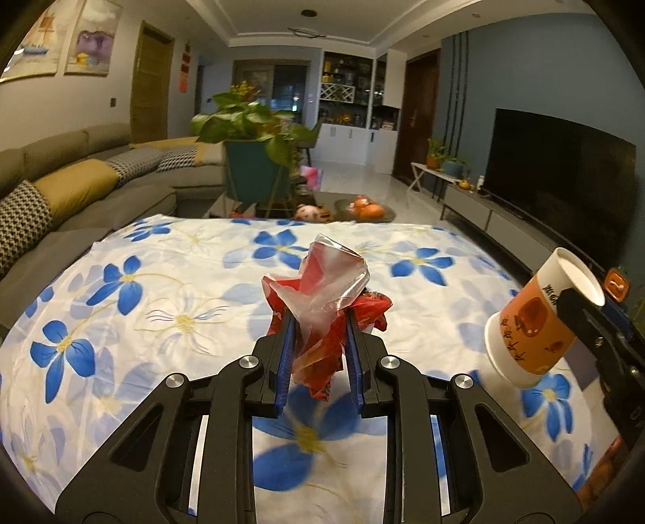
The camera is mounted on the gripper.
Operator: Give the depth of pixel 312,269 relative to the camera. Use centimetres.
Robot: 12.3 centimetres
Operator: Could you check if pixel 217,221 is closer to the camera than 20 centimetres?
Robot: nope
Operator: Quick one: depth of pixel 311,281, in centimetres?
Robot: 11.8 centimetres
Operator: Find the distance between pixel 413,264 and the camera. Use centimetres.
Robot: 31.7 centimetres
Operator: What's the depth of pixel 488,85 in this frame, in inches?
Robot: 62.1 inches
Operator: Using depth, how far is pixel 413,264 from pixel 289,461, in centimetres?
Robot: 27.6 centimetres
